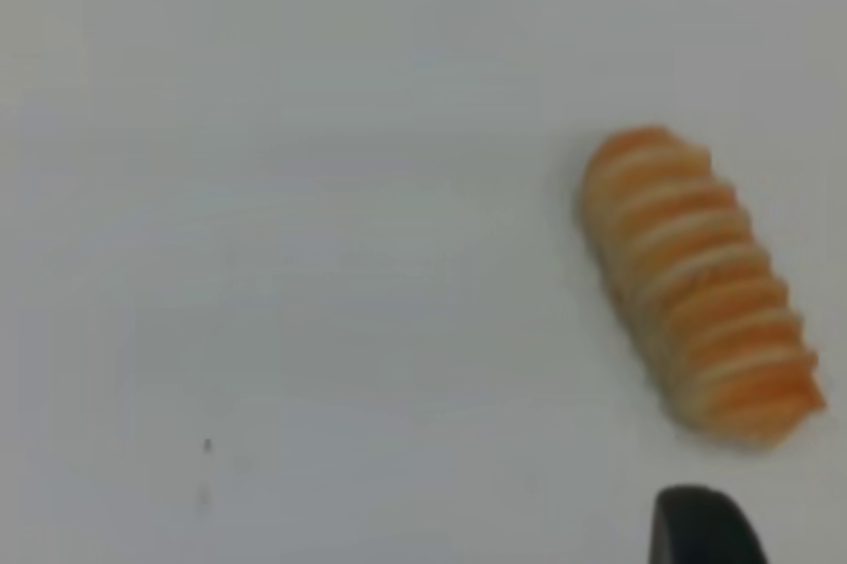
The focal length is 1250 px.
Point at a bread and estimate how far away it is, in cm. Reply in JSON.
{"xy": [700, 282], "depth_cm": 50.5}
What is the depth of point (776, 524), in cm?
49.7
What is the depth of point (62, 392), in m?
0.513
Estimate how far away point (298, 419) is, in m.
0.511
